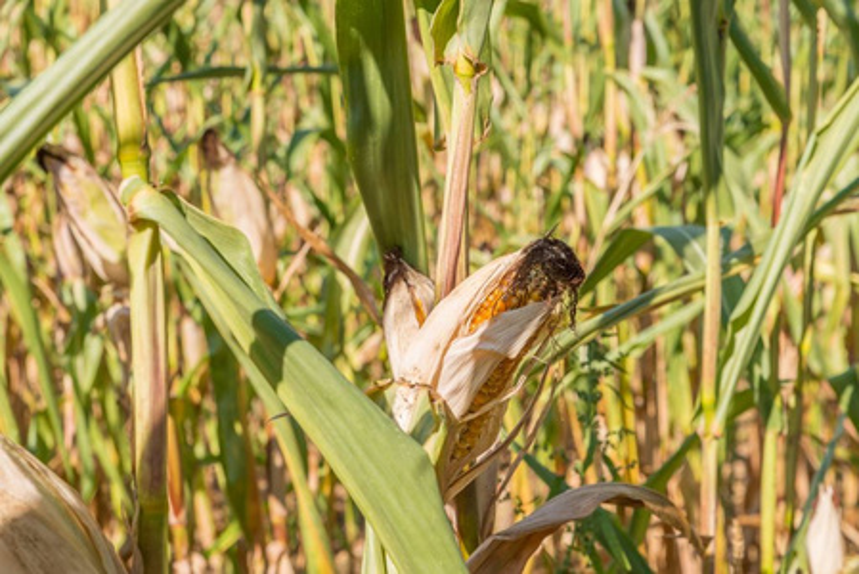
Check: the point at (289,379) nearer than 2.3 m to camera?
Yes.
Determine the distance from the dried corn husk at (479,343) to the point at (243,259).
0.19 m.
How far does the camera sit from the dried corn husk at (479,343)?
1.23 m.
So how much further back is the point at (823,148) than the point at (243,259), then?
0.20 m.
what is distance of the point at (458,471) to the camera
1.29 m.
